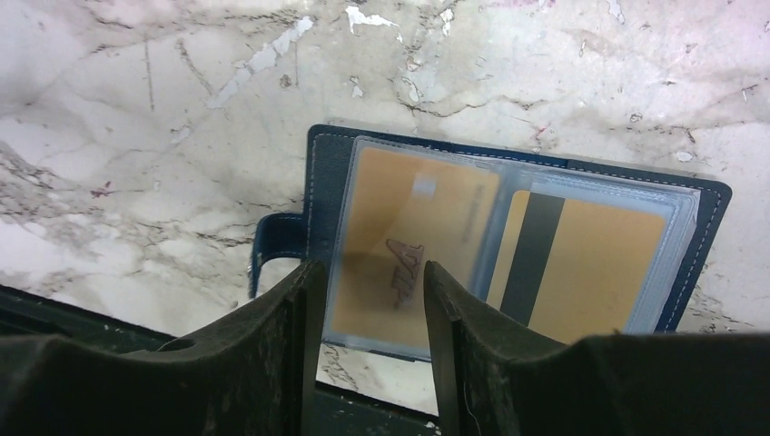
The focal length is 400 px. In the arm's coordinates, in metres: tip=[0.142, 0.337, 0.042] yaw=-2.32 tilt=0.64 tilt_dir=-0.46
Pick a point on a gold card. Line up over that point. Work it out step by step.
Gold card: pixel (418, 211)
Spot straight below the gripper: (386, 250)
Gap right in the image ≈ 0.014 m
Gap up in the image ≈ 0.019 m
Image right, in the arm's axes = (cos(yaw), sin(yaw)) = (cos(-2.32), sin(-2.32)) = (-0.681, -0.732)
Image up, in the arm's axes = (-sin(yaw), cos(yaw)) = (0.732, -0.681)
Move = gap right × image right + gap up × image up = 0.014 × (-0.681, -0.732) + 0.019 × (0.732, -0.681) = (0.004, -0.023) m
Goal = tip + move = (0.142, 0.337) + (0.004, -0.023) = (0.146, 0.314) m
Distance to move = √(0.004² + (-0.023)²) = 0.023 m
Lined up already (within 0.02 m)? 0.023 ≥ 0.02, so no
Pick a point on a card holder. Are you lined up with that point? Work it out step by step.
Card holder: pixel (295, 235)
Spot straight below the gripper: (386, 250)
Gap right in the image ≈ -0.042 m
Gap up in the image ≈ 0.004 m
Image right, in the arm's axes = (cos(yaw), sin(yaw)) = (cos(-2.32), sin(-2.32)) = (-0.681, -0.732)
Image up, in the arm's axes = (-sin(yaw), cos(yaw)) = (0.732, -0.681)
Move = gap right × image right + gap up × image up = -0.042 × (-0.681, -0.732) + 0.004 × (0.732, -0.681) = (0.032, 0.028) m
Goal = tip + move = (0.142, 0.337) + (0.032, 0.028) = (0.174, 0.365) m
Distance to move = √(0.032² + 0.028²) = 0.043 m
Lined up (within 0.02 m)? 0.043 ≥ 0.02, so no
